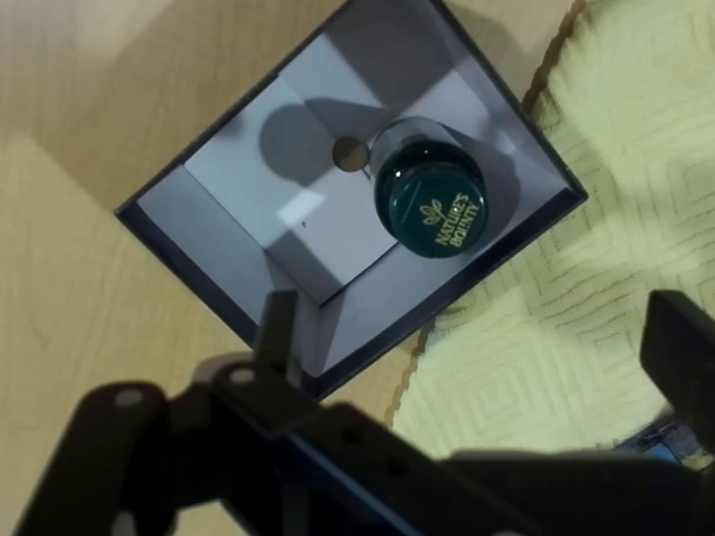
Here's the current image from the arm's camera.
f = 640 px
In the actual world, pixel 211,89 is how far from the yellow towel at 596,243? Round it.
=> roughly 24 cm
Quick one: depth of the medicine bottle at 430,186? Round it.
=> roughly 26 cm
I need to know: is the yellow towel at 596,243 over 30 cm from the camera? Yes or no?
=> yes
Report the depth value at pixel 211,89. Round it.
=> roughly 34 cm
